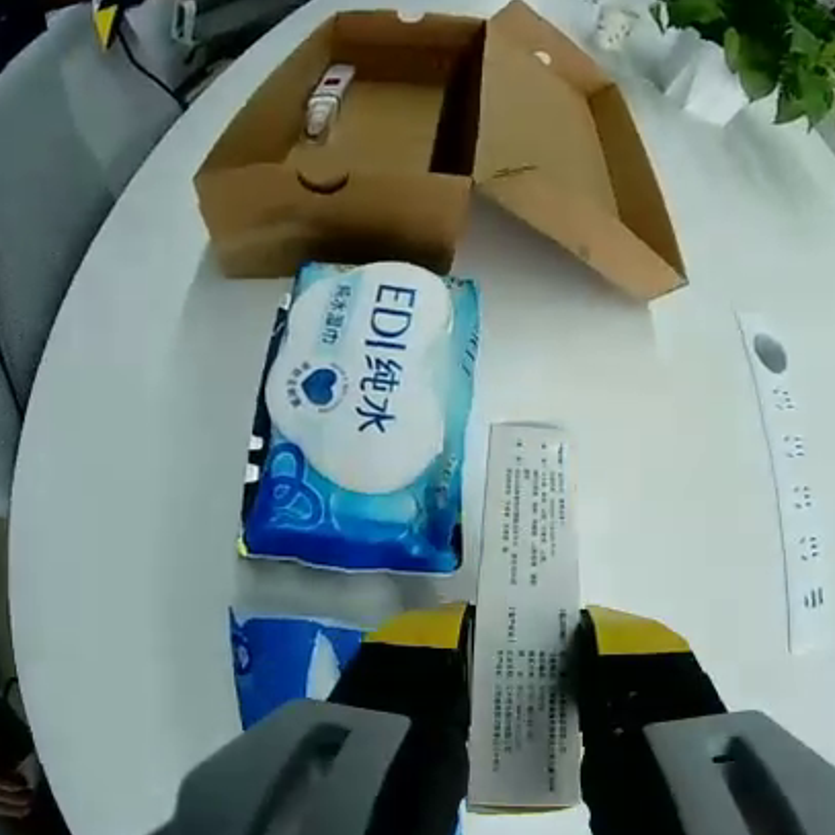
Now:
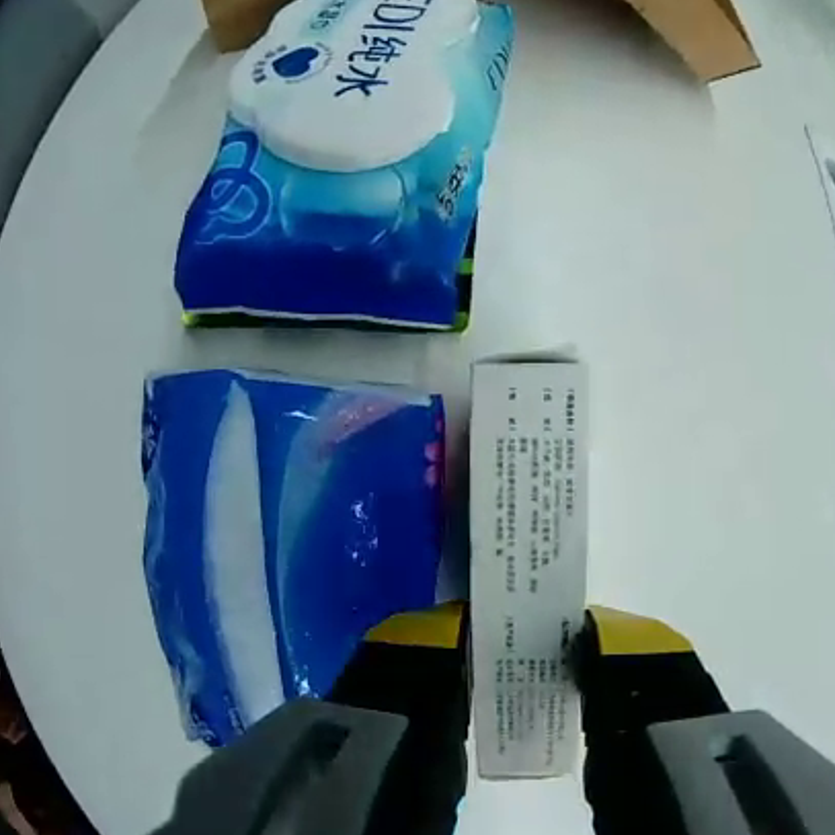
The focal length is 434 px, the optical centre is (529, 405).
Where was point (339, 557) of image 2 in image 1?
hidden
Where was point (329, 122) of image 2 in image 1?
[358, 456]
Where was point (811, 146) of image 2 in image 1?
[739, 327]
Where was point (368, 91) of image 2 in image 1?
[382, 427]
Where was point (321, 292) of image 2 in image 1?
[360, 559]
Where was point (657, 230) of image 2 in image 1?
[600, 462]
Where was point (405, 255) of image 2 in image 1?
[421, 541]
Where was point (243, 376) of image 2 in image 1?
[322, 626]
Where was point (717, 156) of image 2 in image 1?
[651, 375]
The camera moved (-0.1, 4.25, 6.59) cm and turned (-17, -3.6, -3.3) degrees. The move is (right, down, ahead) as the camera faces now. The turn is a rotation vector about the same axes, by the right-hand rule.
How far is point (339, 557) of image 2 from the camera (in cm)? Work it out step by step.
Match in image 1: hidden, so can't triangulate
Depth ≈ 9.2 cm
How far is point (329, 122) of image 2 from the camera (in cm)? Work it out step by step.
Match in image 1: (358, 456)
Lens distortion: too large to triangulate
Depth ≈ 8.3 cm
